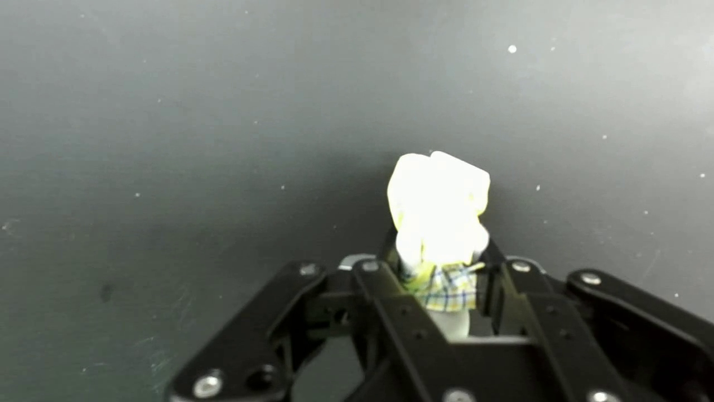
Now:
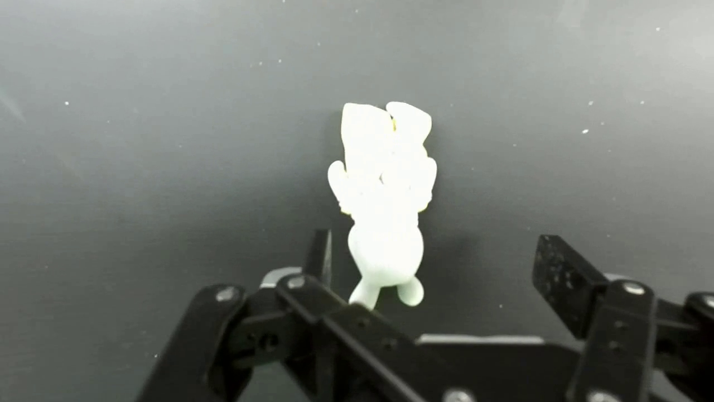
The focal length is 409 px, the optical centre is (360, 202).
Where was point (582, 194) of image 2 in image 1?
[221, 69]
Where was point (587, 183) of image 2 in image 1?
[226, 55]
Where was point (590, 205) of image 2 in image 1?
[232, 84]
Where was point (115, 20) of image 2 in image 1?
out of view
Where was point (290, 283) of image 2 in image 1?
on the gripper
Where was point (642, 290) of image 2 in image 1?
on the gripper
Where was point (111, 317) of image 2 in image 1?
out of view
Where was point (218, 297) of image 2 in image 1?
on the gripper
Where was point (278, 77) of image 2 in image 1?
out of view
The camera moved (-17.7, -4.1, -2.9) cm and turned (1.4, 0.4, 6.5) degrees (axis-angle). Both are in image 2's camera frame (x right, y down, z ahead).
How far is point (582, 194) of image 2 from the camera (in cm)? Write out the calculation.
Match in image 1: (221, 69)
Lens distortion: small
With the camera's turn undone = (221, 69) rotated by (-1.4, -0.4, -6.5) degrees = (205, 96)
Shift in x = 205 − 582 = -377 px
Pixels from centre = 205 − 360 = -155 px
Depth = (focal length × move right − pixels from centre × move ahead) / shift = (409 × (-17.7) − (-155) × (-2.9)) / (-377) = (-7239.3 − 449.5) / (-377) = -7688.8 / (-377) = 20.4 cm
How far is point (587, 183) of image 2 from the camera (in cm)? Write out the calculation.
Match in image 1: (226, 55)
Lens distortion: small
With the camera's turn undone = (226, 55) rotated by (-1.4, -0.4, -6.5) degrees = (209, 82)
Shift in x = 209 − 587 = -378 px
Pixels from centre = 209 − 360 = -151 px
Depth = (focal length × move right − pixels from centre × move ahead) / shift = (409 × (-17.7) − (-151) × (-2.9)) / (-378) = (-7239.3 − 437.9) / (-378) = -7677.2 / (-378) = 20.3 cm
